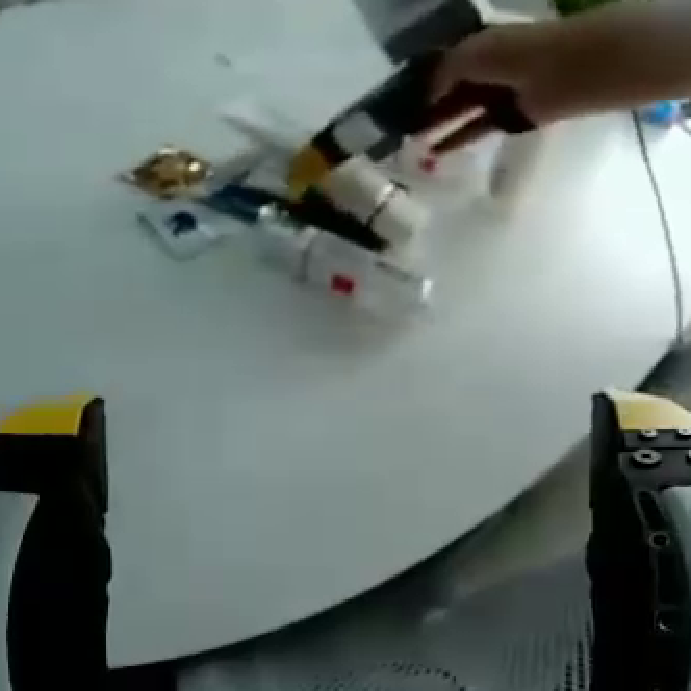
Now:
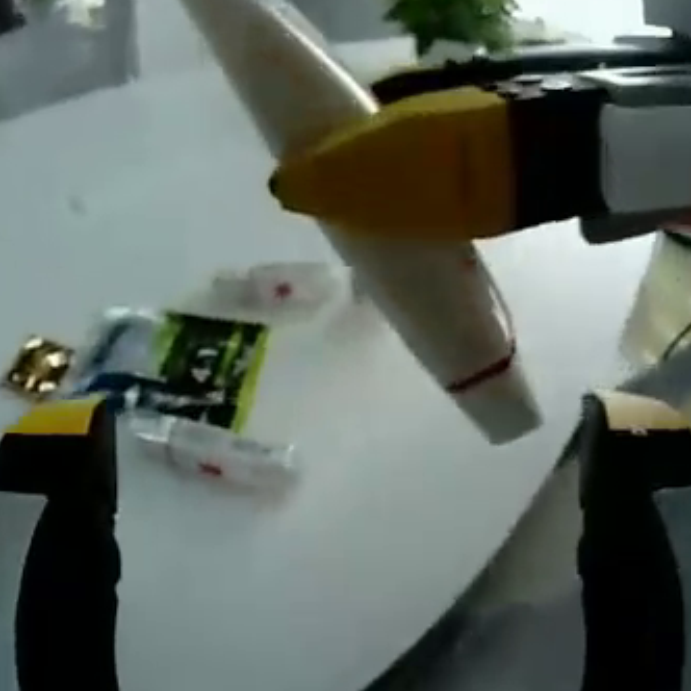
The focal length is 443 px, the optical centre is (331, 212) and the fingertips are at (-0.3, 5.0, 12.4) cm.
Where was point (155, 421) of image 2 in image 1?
[294, 230]
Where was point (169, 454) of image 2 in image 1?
[304, 262]
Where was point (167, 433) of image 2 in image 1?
[307, 242]
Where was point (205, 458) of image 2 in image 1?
[341, 271]
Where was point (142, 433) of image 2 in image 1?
[279, 238]
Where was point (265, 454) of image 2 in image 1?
[403, 282]
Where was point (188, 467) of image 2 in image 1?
[319, 279]
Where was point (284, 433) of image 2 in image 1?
[422, 270]
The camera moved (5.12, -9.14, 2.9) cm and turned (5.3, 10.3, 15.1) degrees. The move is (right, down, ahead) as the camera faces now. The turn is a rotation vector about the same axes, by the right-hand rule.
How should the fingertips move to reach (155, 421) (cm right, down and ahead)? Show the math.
Same point in image 1: (294, 230)
Lens distortion: too large to triangulate
Depth by eye ≈ 26.5 cm
Right of the camera ≈ -12.2 cm
Down from the camera ≈ 14.4 cm
From the fingertips = (right, down, depth) - fingertips = (-12.2, 14.4, 26.5) - (-0.3, 5.0, 12.4) = (-11.9, 9.4, 14.1) cm
Would the fingertips close on that exact spot? no
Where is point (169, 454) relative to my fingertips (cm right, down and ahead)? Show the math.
Same point in image 1: (304, 262)
Lens distortion: too large to triangulate
Depth by eye ≈ 24.8 cm
Right of the camera ≈ -10.7 cm
Down from the camera ≈ 16.0 cm
From the fingertips = (right, down, depth) - fingertips = (-10.7, 16.0, 24.8) - (-0.3, 5.0, 12.4) = (-10.4, 11.0, 12.4) cm
Would the fingertips close on that exact spot? no
